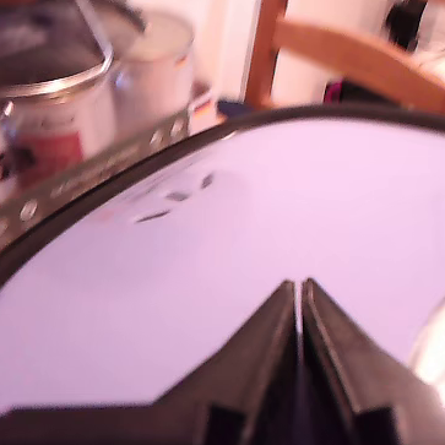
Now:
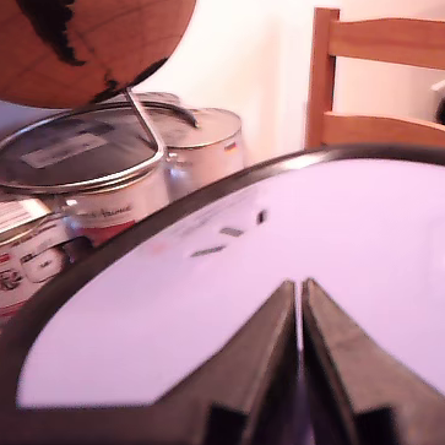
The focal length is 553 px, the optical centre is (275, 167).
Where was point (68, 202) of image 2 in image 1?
[6, 110]
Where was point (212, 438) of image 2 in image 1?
on the gripper
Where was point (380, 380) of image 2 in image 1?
on the gripper
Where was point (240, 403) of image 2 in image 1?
on the gripper
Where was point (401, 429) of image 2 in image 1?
on the gripper
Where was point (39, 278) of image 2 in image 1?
out of view
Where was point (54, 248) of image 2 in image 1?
out of view
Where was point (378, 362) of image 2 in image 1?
on the gripper
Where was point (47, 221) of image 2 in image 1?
out of view
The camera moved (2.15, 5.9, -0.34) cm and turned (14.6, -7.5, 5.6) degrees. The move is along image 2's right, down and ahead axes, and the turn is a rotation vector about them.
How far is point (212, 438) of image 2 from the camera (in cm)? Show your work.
Match in image 1: it moves with the camera, so can't triangulate
Depth: about 5.7 cm
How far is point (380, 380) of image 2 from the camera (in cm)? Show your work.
Match in image 1: it moves with the camera, so can't triangulate
Depth: about 8.5 cm
